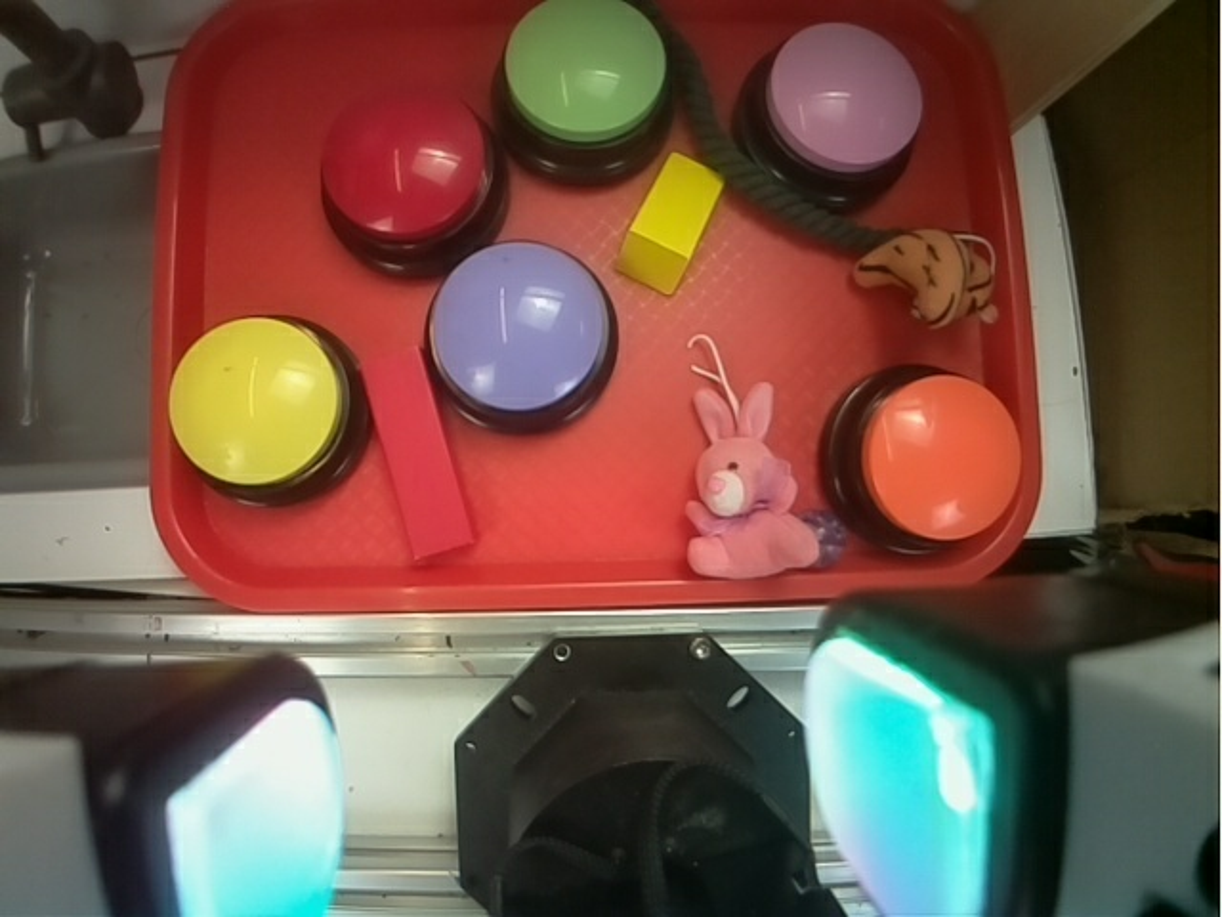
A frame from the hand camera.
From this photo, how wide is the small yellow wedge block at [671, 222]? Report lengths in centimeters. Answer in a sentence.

To fit around the small yellow wedge block at [671, 222], the fingers should spread 3.0 centimeters.

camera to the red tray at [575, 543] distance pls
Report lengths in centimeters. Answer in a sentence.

The distance from the camera to the red tray at [575, 543] is 28.9 centimeters.

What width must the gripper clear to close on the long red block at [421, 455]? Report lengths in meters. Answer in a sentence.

The long red block at [421, 455] is approximately 0.028 meters in width.

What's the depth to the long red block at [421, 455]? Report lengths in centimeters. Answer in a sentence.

The long red block at [421, 455] sits 27.9 centimeters from the camera.

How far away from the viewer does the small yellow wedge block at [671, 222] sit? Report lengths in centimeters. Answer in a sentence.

Seen from the camera, the small yellow wedge block at [671, 222] lies at a depth of 27.7 centimeters.

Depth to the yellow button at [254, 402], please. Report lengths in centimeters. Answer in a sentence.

The yellow button at [254, 402] lies at roughly 25.9 centimeters from the camera.

